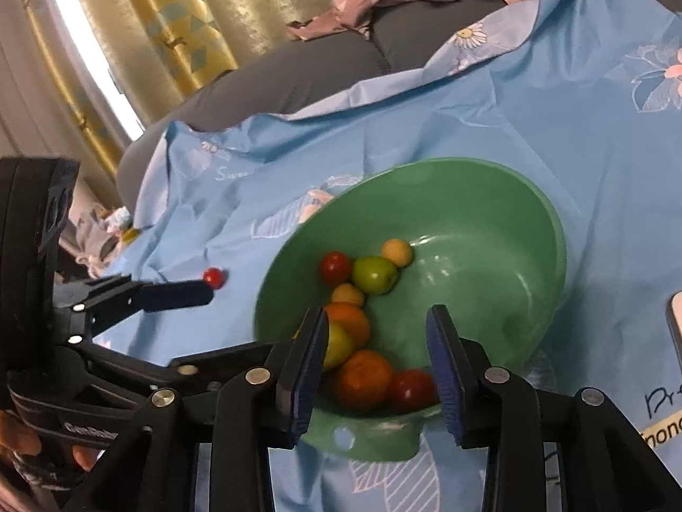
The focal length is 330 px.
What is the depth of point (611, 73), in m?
0.388
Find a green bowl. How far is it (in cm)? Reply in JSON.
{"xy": [486, 237], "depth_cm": 25.3}
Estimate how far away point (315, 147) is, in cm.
58.7
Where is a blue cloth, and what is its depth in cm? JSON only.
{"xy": [651, 235], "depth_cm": 21.1}
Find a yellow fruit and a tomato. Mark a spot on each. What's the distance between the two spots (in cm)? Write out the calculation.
Yellow fruit: at (397, 252), depth ≈ 28.1 cm
Tomato: at (335, 266), depth ≈ 26.9 cm
Difference across the image ≈ 5.3 cm
Depth difference = 28.1 - 26.9 = 1.2 cm
Distance = √(difference across the image² + depth difference²) = √(5.3² + 1.2²) = 5.4 cm
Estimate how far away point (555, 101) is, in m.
0.418
